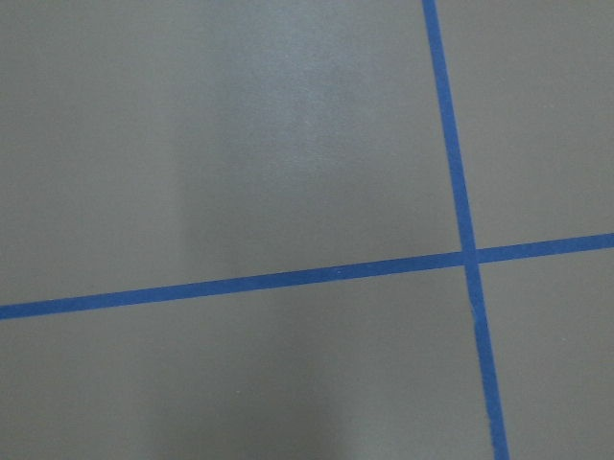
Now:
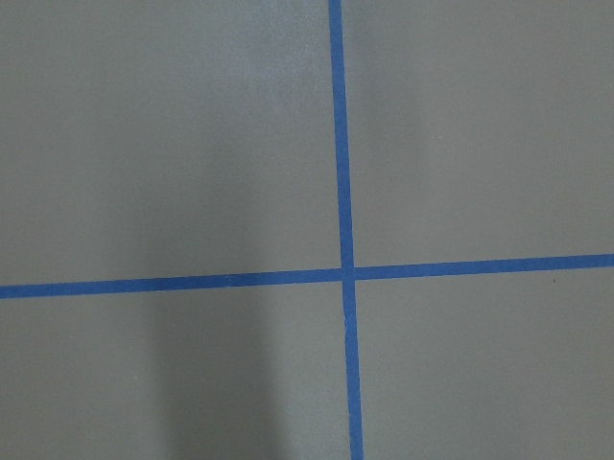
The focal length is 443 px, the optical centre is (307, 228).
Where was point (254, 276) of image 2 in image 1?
[367, 266]
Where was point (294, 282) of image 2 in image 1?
[410, 269]
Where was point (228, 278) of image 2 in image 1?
[339, 270]
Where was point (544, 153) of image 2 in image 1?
out of view
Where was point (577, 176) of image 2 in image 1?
out of view
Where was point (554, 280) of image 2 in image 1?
out of view
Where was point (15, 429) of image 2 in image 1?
out of view
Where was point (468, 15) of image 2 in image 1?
out of view
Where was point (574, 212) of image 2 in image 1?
out of view
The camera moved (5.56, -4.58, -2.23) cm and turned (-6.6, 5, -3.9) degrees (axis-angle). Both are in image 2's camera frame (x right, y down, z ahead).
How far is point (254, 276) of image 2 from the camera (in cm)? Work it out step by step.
Same point in image 1: (367, 266)
Lens distortion: small
Corrected for the turn = (367, 266) rotated by (6.6, -5, 3.9) degrees = (327, 217)
Parallax in x = 327 - 254 = 73 px
Pixels from centre = 327 - 307 = 20 px
Depth = (focal length * move right - pixels from centre * move ahead) / parallax = (443 * 5.56 - 20 * (-2.23)) / 73 = (2463.08 - (-44.6)) / 73 = 2507.68 / 73 = 34.4 cm
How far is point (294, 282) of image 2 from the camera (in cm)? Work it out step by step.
Same point in image 1: (410, 269)
Lens distortion: small
Corrected for the turn = (410, 269) rotated by (6.6, -5, 3.9) degrees = (368, 223)
Parallax in x = 368 - 294 = 74 px
Pixels from centre = 368 - 307 = 61 px
Depth = (focal length * move right - pixels from centre * move ahead) / parallax = (443 * 5.56 - 61 * (-2.23)) / 74 = (2463.08 - (-136.03)) / 74 = 2599.11 / 74 = 35.1 cm
